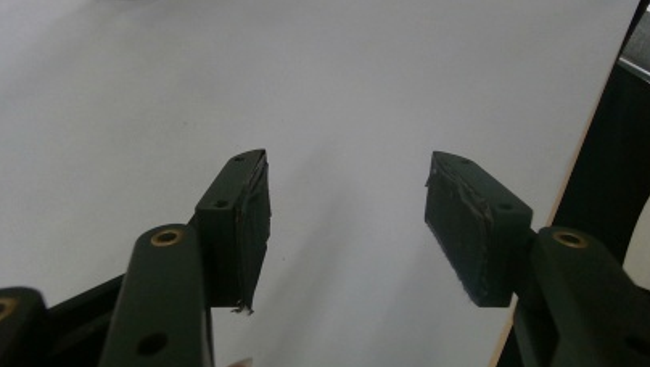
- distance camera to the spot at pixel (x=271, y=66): 19.8 centimetres.
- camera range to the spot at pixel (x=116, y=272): 15.0 centimetres.
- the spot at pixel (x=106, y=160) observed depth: 16.8 centimetres.
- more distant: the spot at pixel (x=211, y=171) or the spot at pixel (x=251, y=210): The spot at pixel (x=211, y=171).
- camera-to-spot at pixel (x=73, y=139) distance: 17.0 centimetres.
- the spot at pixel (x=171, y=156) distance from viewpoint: 17.2 centimetres.
